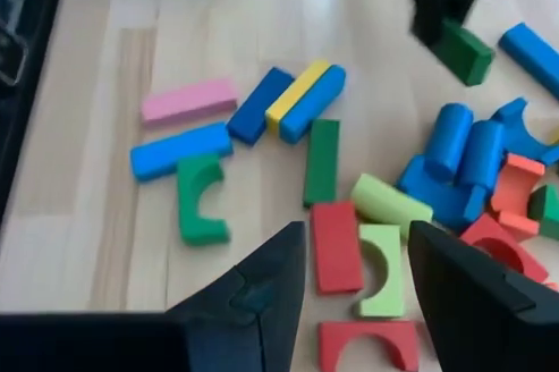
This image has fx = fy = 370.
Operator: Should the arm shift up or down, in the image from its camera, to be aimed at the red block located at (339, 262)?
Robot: Down, in its own frame.
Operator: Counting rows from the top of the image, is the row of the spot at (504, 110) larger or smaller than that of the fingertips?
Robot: The row number is smaller for the spot at (504, 110).
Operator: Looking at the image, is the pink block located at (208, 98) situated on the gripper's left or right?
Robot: It's left for the pink block located at (208, 98).
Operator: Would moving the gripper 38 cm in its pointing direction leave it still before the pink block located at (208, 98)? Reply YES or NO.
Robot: NO
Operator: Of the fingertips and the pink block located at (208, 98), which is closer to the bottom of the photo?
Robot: The fingertips are closer to the bottom edge than the pink block located at (208, 98).
